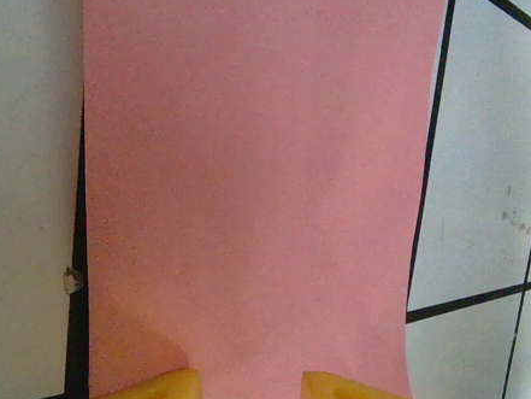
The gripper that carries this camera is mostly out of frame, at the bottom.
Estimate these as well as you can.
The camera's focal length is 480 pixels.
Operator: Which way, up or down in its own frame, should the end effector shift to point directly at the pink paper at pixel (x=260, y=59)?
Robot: up
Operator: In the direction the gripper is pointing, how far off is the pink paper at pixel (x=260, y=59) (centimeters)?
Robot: 2.6 cm
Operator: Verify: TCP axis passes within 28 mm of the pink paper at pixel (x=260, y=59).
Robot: no
